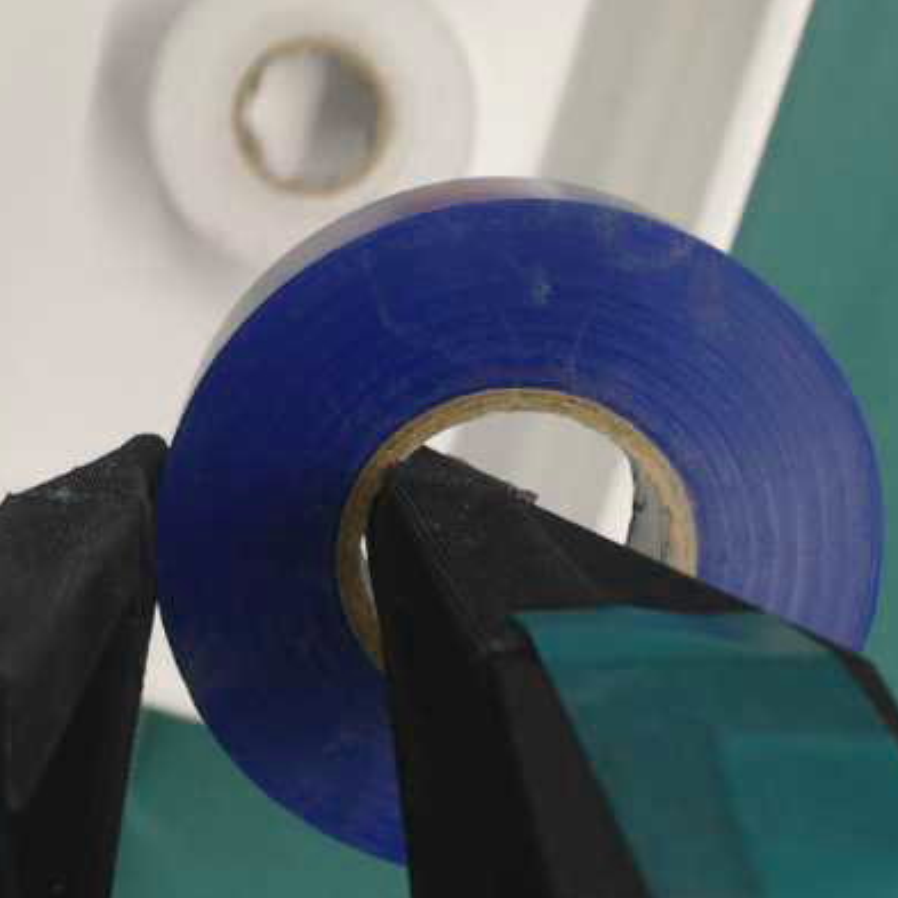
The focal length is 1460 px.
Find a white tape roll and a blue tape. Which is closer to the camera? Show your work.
White tape roll: at (309, 99), depth ≈ 34.8 cm
Blue tape: at (462, 289), depth ≈ 13.7 cm
Comparison: 13.7 < 34.8
Closer: blue tape
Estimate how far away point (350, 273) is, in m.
0.138
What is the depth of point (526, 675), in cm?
9.1
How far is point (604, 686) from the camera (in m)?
0.090
